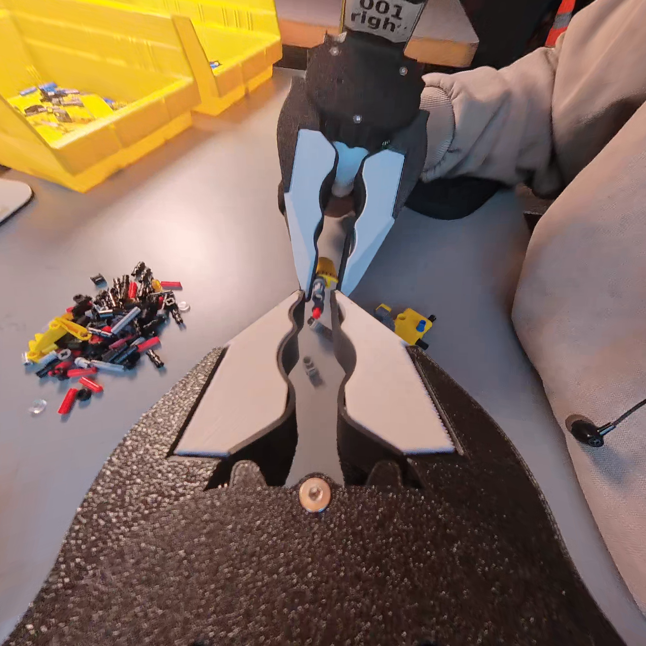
Depth check: which is nearer the camera, pixel <536, 344> or pixel <614, 124>?
Pixel <536, 344>.
Depth check: which is nearer the camera, pixel <396, 424> or pixel <195, 279>?
Pixel <396, 424>.
Depth check: which is nearer the camera, pixel <458, 101> or pixel <141, 294>?
Pixel <141, 294>.
How far is pixel <286, 287> from where the picture was taken, in cm? No need to be exact.
24 centimeters.
What's the spatial distance between pixel <396, 424> and pixel <458, 101>, in cm? No need to be exact.
31 centimeters.
